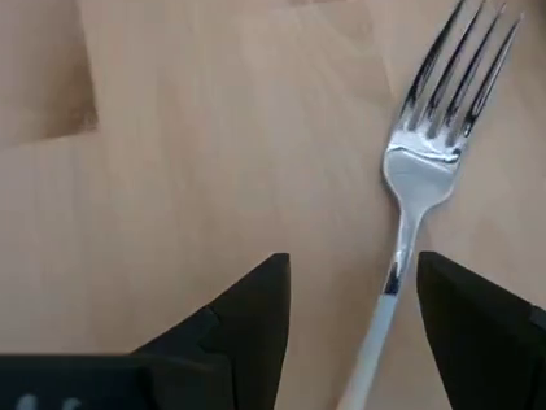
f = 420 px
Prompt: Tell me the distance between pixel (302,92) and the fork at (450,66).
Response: My estimate is 2.2 in.

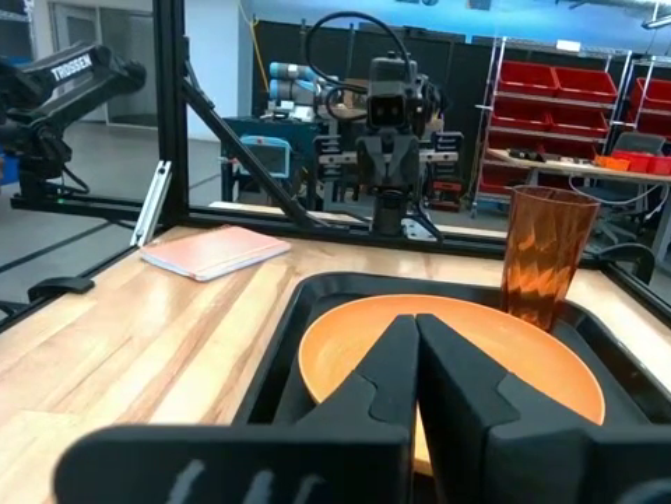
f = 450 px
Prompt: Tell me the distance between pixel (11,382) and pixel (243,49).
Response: My estimate is 195.3 in.

